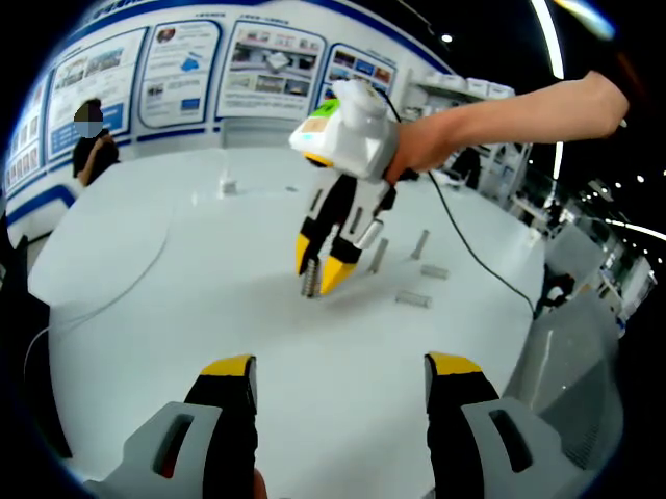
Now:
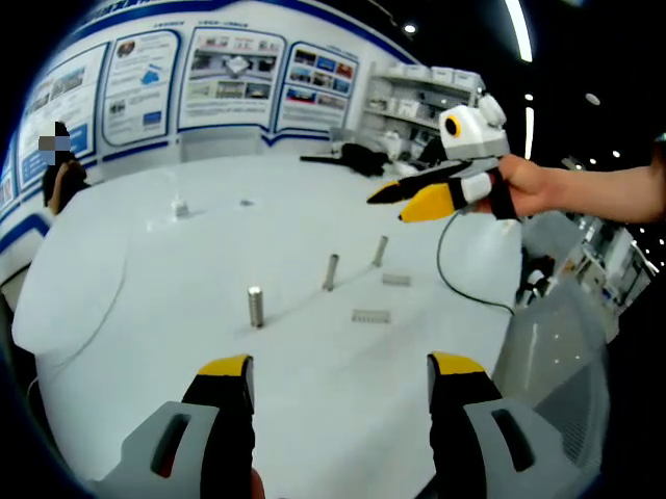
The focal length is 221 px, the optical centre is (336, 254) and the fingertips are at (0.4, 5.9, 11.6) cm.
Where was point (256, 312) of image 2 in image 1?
[311, 280]
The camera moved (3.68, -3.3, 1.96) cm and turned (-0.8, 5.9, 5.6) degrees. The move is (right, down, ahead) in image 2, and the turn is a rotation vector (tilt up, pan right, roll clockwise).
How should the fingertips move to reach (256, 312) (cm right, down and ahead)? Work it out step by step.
Match in image 1: (311, 280)
Lens distortion: too large to triangulate
Depth by eye ≈ 22.4 cm
Right of the camera ≈ -8.8 cm
Down from the camera ≈ 6.3 cm
From the fingertips = (right, down, depth) - fingertips = (-8.8, 6.3, 22.4) - (0.4, 5.9, 11.6) = (-9.2, 0.4, 10.8) cm
Is that point where the fingertips would close? no
